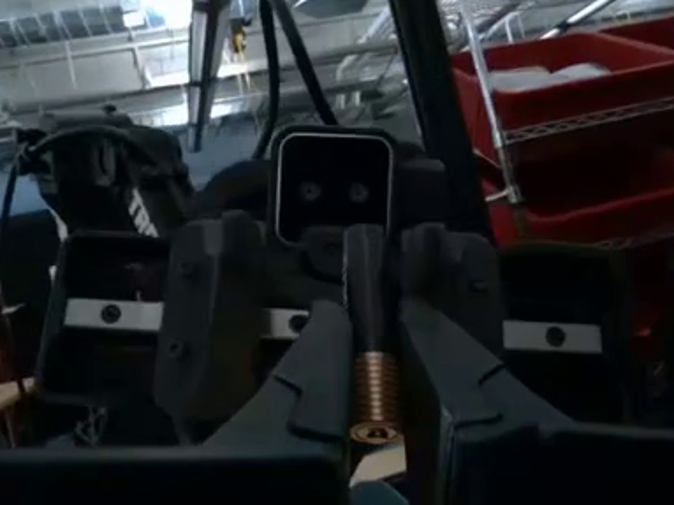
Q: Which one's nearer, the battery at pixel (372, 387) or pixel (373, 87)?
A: I'd say the battery at pixel (372, 387).
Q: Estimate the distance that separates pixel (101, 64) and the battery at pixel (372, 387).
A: I get 4329 millimeters.
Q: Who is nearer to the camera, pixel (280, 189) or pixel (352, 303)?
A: Pixel (352, 303) is closest.
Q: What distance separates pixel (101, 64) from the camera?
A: Pixel (101, 64) sits about 3857 millimeters away.
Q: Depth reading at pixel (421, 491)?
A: 76 millimeters from the camera.
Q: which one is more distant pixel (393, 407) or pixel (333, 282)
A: Pixel (333, 282) is further away.
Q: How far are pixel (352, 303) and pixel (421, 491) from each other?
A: Close to 37 millimeters.
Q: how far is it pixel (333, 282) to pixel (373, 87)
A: Approximately 4644 millimeters.
